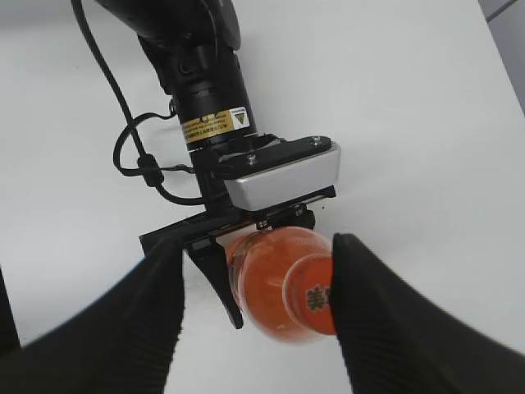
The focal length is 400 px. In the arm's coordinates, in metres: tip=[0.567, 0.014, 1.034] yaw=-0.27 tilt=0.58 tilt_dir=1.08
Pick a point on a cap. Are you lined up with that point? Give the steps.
Cap: pixel (308, 286)
Where the gripper would land: (227, 254)
Error right in the picture ≈ 0.021 m
Error up in the picture ≈ -0.008 m
Picture right, in the arm's axes = (cos(yaw), sin(yaw)) = (cos(-0.27), sin(-0.27)) = (0.964, -0.267)
Picture up, in the arm's axes = (-sin(yaw), cos(yaw)) = (0.267, 0.964)
Move = error right * picture right + error up * picture up = 0.021 * (0.964, -0.267) + (-0.008) * (0.267, 0.964) = (0.018, -0.013) m
Goal = tip + move = (0.567, 0.014) + (0.018, -0.013) = (0.585, 0.001) m
Distance to move = sqrt(0.018^2 + (-0.013)^2) = 0.022 m
Lined up (within 0.02 m)? 0.022 >= 0.02, so no
